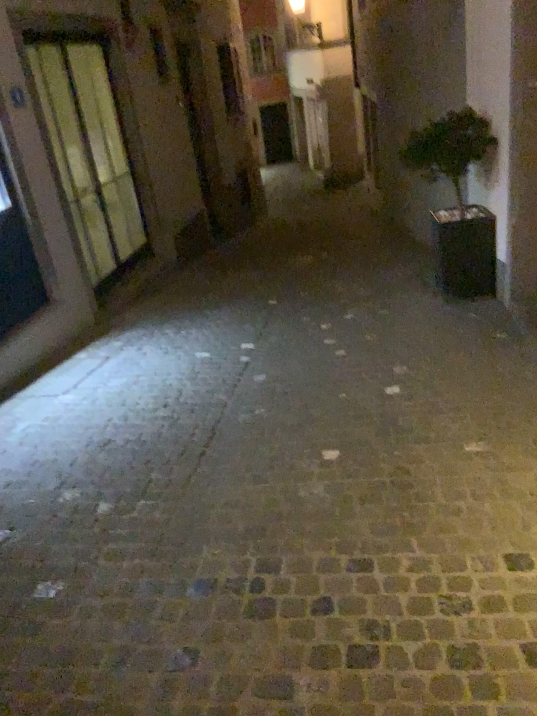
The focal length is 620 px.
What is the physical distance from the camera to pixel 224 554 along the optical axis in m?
2.41

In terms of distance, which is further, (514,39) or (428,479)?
(514,39)

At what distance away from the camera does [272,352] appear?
15.5 ft

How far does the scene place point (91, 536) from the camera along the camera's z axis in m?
2.64

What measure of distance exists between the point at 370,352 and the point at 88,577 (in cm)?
259

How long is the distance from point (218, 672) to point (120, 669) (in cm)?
32

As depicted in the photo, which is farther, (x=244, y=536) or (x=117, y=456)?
(x=117, y=456)

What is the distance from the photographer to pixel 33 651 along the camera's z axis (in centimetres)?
205

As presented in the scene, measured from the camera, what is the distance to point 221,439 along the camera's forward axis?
3423mm

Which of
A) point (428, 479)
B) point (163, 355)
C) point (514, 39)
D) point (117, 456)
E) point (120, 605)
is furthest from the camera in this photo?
point (163, 355)

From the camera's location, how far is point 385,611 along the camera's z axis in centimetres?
198

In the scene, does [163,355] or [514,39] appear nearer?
[514,39]

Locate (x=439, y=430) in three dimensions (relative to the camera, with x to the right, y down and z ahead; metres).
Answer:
(0.86, 0.36, 3.10)

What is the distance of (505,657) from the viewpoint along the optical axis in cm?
176

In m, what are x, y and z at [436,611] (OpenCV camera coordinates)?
(0.53, 0.80, 1.95)

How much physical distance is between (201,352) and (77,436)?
1501 millimetres

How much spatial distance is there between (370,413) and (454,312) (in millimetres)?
1856

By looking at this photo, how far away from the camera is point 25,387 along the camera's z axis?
15.1 ft

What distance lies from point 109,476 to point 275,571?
3.98 ft

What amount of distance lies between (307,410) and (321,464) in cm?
68

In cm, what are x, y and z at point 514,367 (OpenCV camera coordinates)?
(148, 5, 372)

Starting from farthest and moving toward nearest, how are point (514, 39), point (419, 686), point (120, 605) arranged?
point (514, 39)
point (120, 605)
point (419, 686)

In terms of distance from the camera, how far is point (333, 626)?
196cm
